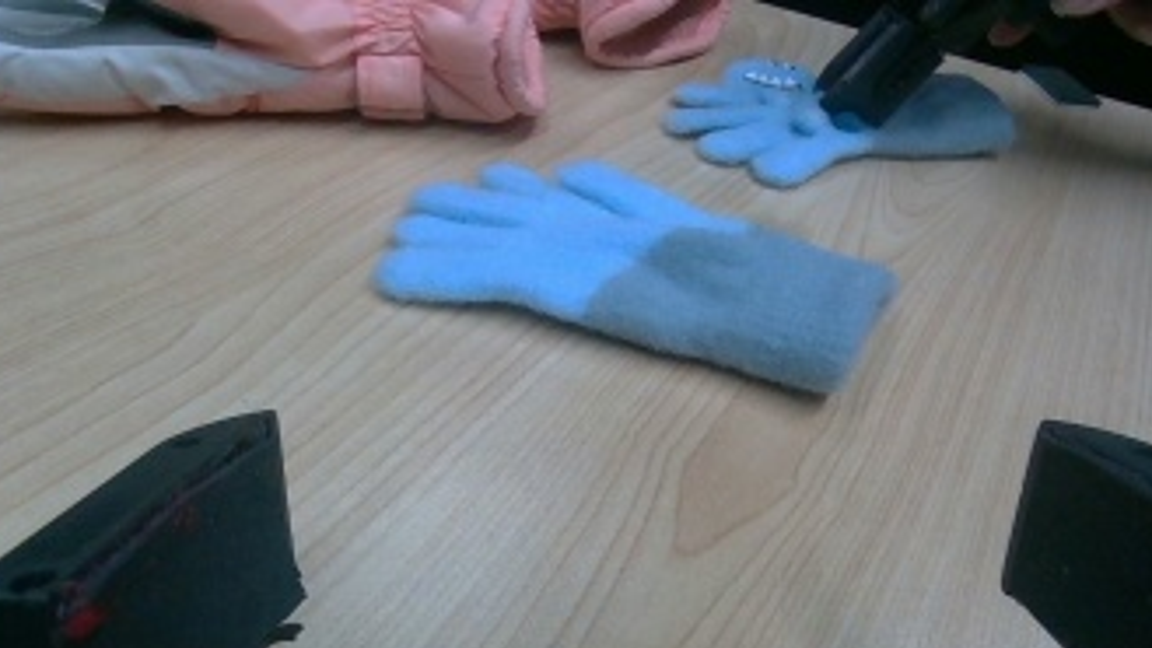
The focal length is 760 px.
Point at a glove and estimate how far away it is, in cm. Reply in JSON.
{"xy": [586, 250], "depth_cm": 20.7}
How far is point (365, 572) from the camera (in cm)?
14.1
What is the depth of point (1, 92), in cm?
23.6
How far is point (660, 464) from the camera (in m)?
0.168
